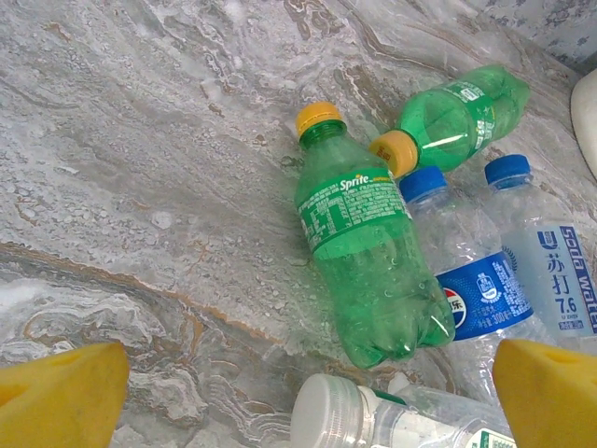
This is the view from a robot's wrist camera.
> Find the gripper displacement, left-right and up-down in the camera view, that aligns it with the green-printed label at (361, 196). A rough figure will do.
right by 28 millimetres and up by 2 millimetres
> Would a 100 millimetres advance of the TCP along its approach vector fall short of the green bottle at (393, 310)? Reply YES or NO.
NO
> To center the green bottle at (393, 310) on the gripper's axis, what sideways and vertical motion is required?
right by 41 millimetres and down by 41 millimetres
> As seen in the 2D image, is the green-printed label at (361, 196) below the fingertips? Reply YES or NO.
NO
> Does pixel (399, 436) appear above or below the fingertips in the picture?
below
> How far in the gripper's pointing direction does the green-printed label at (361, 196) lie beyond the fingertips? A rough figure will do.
112 millimetres
